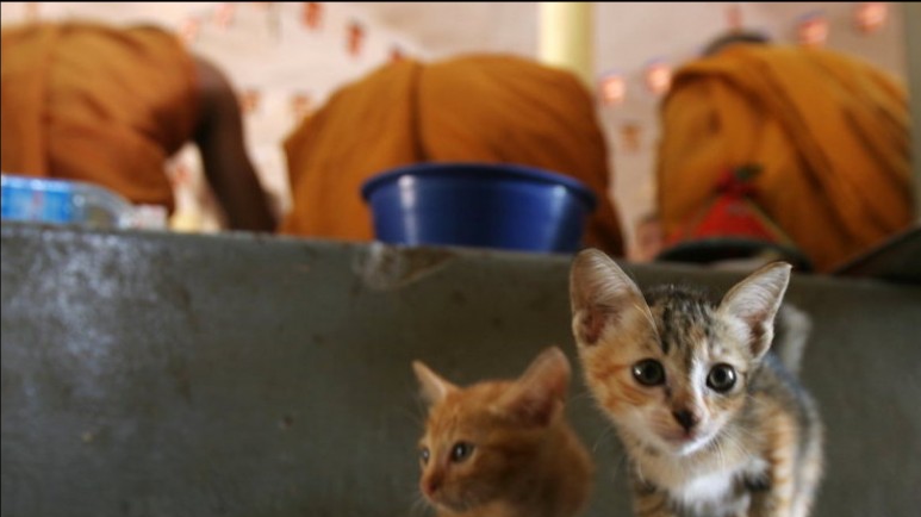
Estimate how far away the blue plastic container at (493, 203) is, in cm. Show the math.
Opposite edges: (362, 197), (595, 210)
Real size ≈ 16.6 cm
Size in the image = √((595 − 362)² + (210 − 197)²) = 233 px
Focal length ≈ 920 px
Depth = focal length × real size ÷ size in the image = 920 × 16.6 ÷ 233 = 65.5 cm
